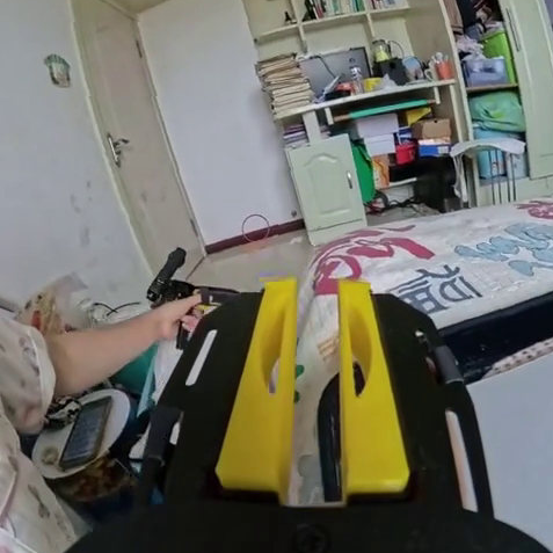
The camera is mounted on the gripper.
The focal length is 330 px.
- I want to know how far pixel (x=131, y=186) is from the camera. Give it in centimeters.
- About 180.1 centimeters.
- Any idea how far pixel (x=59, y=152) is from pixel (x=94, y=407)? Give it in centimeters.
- The distance is about 118.0 centimeters.
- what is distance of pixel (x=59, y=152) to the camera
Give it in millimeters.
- I'd estimate 1239 millimeters.
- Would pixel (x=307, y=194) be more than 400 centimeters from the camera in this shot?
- nope
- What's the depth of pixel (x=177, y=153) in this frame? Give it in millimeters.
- Pixel (x=177, y=153) sits about 2426 millimeters away.
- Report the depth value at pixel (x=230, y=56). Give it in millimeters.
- The camera is 2120 millimeters from pixel (x=230, y=56).
